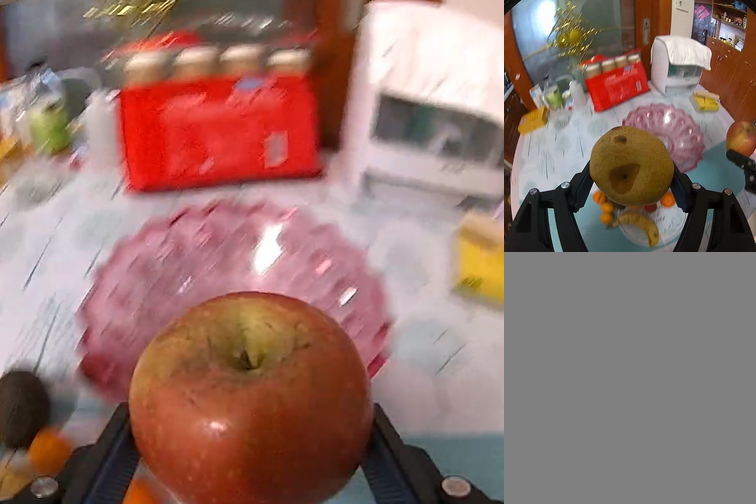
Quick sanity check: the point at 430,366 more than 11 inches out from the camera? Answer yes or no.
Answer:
yes
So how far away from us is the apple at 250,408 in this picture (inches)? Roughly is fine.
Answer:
3 inches
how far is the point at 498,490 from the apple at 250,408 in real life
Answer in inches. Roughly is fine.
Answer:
14 inches
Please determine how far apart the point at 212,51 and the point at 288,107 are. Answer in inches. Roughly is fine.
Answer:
5 inches
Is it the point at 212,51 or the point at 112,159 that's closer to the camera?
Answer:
the point at 212,51
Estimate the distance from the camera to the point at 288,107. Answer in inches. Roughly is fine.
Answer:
21 inches
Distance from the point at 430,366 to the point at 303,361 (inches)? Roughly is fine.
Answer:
13 inches
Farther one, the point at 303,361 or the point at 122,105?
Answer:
the point at 122,105
